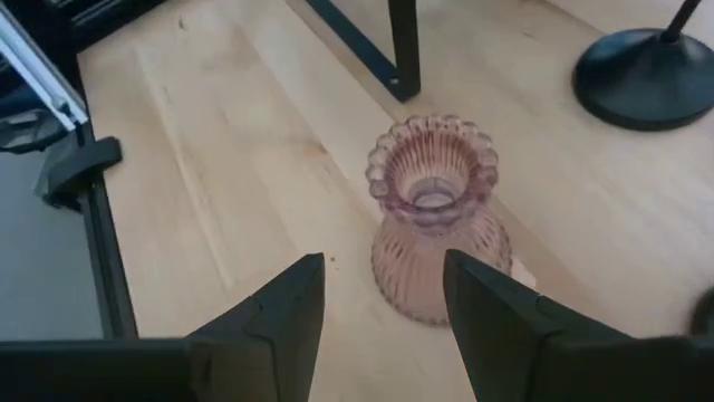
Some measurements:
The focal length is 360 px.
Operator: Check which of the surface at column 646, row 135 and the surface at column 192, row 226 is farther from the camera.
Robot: The surface at column 192, row 226.
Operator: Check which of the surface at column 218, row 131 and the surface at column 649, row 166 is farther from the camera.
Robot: The surface at column 218, row 131.
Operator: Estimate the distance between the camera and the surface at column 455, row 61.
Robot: About 23.7 cm.
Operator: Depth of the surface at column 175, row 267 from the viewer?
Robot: About 21.8 cm.
